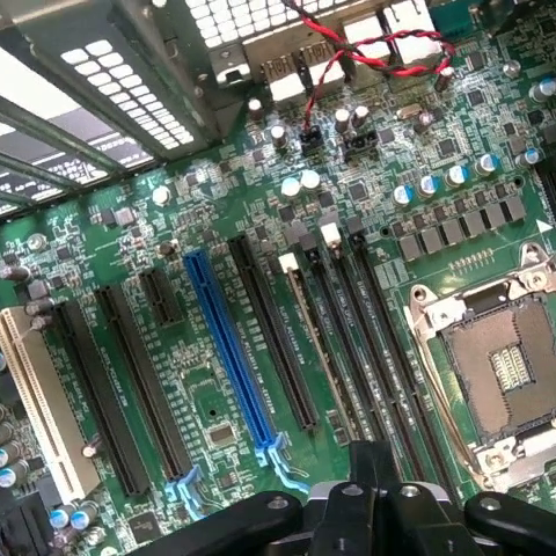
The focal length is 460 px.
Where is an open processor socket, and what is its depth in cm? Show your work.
Position in the image: (512, 365)
Endpoints: (480, 286), (547, 464)
Apparent size = sqrt((547 - 480)^2 + (464 - 286)^2) = 190 px
Actual size: about 8.6 cm
Depth = focal length * actual size / apparent size = 460 * 8.6 / 190 = 20.8 cm
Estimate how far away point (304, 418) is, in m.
0.202
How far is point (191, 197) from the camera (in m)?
0.207
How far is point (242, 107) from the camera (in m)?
0.206
